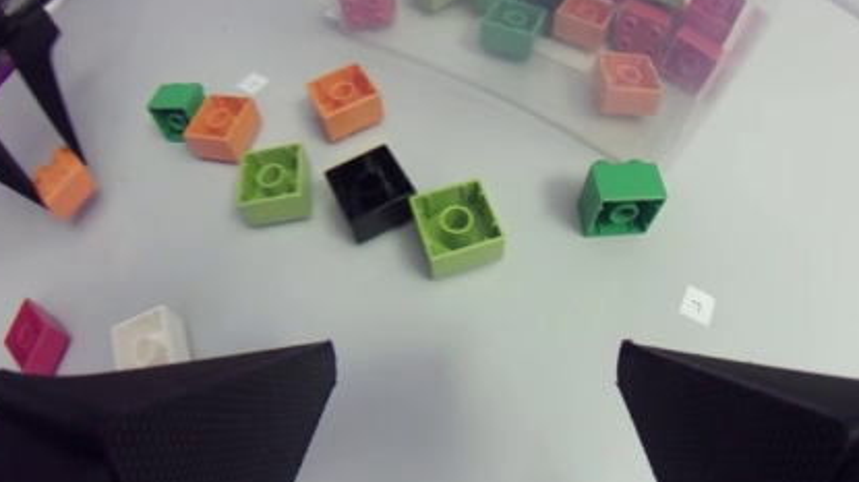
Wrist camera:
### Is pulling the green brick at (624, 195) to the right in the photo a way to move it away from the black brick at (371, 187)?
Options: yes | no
yes

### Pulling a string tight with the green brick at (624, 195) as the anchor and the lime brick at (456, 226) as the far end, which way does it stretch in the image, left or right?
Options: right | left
left

